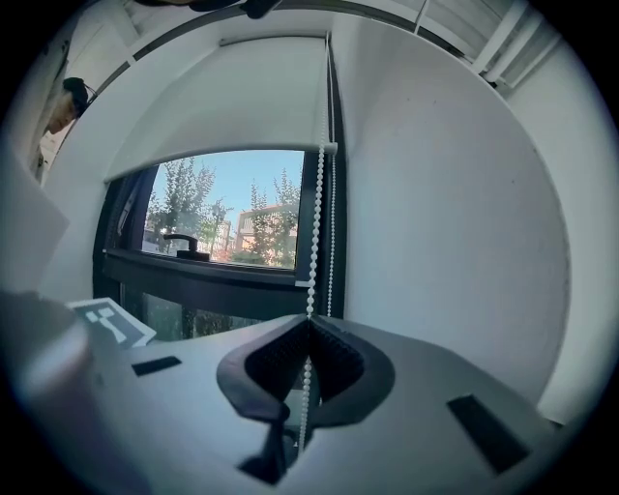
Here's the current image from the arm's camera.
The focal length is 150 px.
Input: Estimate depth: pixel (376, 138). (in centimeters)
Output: 13.0 centimeters
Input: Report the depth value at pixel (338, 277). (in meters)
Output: 0.219 meters
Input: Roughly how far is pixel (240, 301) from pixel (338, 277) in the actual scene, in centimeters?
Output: 19.1 centimeters
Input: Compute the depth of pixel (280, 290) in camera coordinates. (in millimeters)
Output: 263 millimeters
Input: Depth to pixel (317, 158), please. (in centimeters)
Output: 29.4 centimeters
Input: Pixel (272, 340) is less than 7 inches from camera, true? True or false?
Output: true
